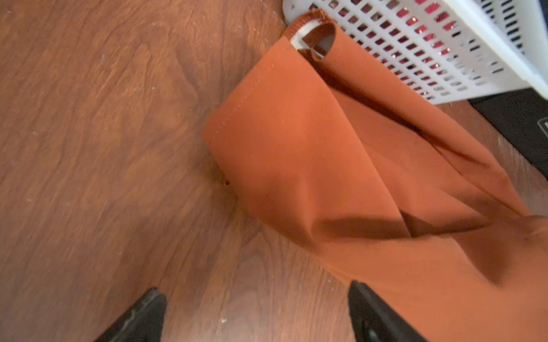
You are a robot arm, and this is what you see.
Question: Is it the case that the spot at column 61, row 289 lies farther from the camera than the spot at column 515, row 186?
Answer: No.

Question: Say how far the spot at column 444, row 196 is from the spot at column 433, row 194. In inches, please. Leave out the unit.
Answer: 0.6

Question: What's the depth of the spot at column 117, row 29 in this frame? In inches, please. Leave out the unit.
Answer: 5.5

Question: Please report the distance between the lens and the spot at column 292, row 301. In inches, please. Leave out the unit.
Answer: 6.3

